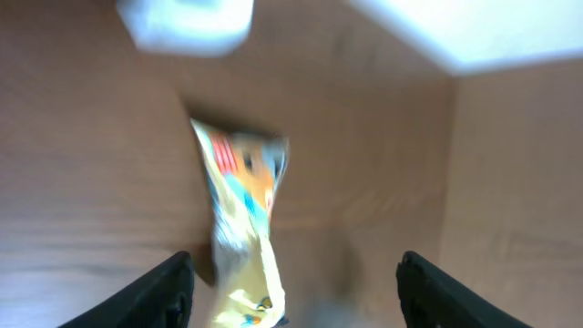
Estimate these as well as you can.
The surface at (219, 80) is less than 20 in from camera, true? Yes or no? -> Yes
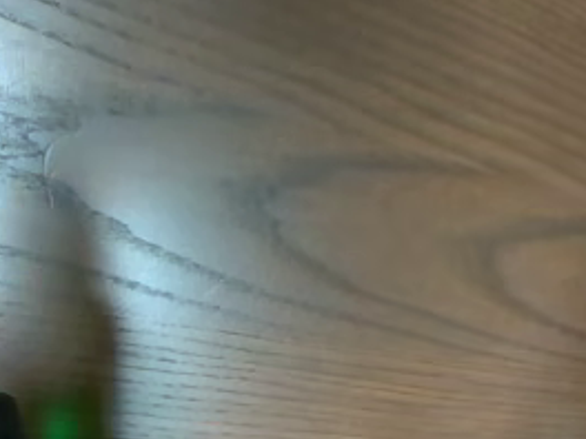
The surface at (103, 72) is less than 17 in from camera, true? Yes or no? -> Yes
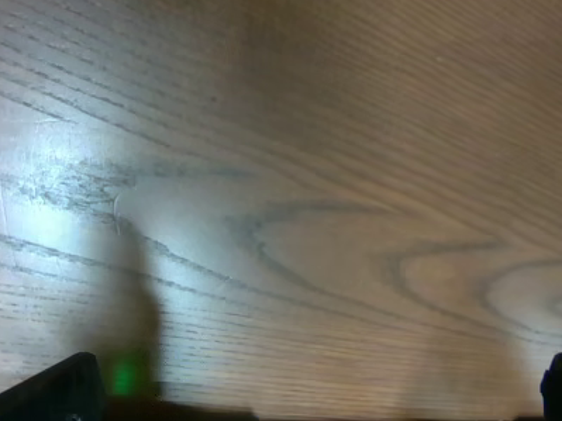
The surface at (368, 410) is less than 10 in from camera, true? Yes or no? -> No
